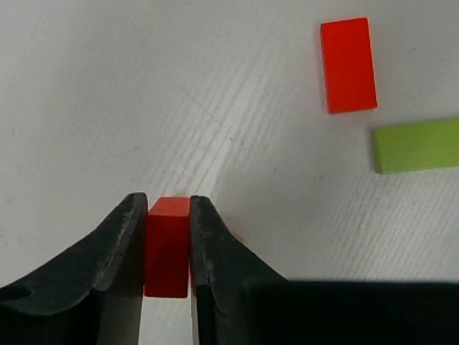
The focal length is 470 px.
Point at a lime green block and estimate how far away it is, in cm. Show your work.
Location: (443, 142)
Edge pixels: (422, 123), (428, 168)
Apparent span = √((428 - 422)² + (168 - 123)²) = 45 px
Actual span ≈ 2.4 cm
Depth = focal length × actual span / apparent span = 470 × 2.4 / 45 = 25.1 cm
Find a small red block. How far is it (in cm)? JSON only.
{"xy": [168, 230], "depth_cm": 13.2}
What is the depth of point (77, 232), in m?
0.292
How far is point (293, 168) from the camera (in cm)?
27.1
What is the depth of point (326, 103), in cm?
26.8
